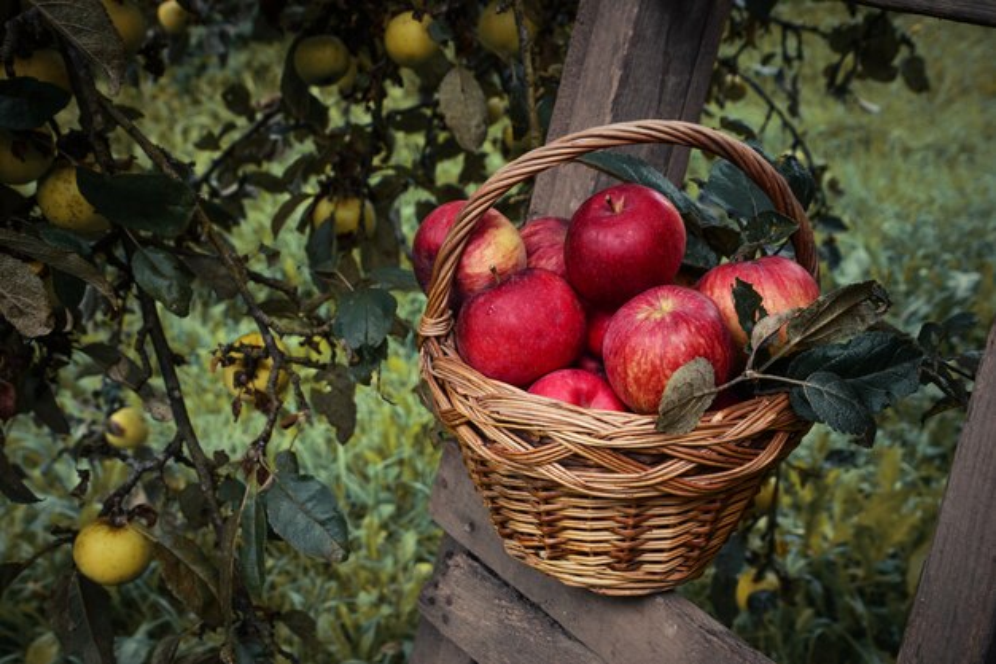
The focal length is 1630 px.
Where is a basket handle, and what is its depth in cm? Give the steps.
Pixel: (600, 142)
Edges: (447, 234), (762, 158)
Size in pixels = sqrt((762 - 447)^2 + (234 - 158)^2) = 324 px
Actual size ≈ 20.0 cm
Depth = focal length * actual size / size in pixels = 1630 * 20.0 / 324 = 100.6 cm
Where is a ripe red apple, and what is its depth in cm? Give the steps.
Pixel: (662, 343)
Edges: (608, 378), (718, 309)
Size in pixels = sqrt((718 - 608)^2 + (378 - 309)^2) = 130 px
Actual size ≈ 7.7 cm
Depth = focal length * actual size / size in pixels = 1630 * 7.7 / 130 = 96.5 cm
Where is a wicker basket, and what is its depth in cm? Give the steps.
Pixel: (605, 456)
Edges: (586, 131), (618, 593)
Size in pixels = sqrt((618 - 586)^2 + (593 - 131)^2) = 463 px
Actual size ≈ 27.7 cm
Depth = focal length * actual size / size in pixels = 1630 * 27.7 / 463 = 97.5 cm
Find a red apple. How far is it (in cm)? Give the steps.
Pixel: (521, 327)
Edges: (457, 349), (581, 308)
Size in pixels = sqrt((581 - 457)^2 + (349 - 308)^2) = 131 px
Actual size ≈ 8.2 cm
Depth = focal length * actual size / size in pixels = 1630 * 8.2 / 131 = 102.0 cm
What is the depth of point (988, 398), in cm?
91.8
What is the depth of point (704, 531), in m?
0.994
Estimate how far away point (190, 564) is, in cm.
116.5
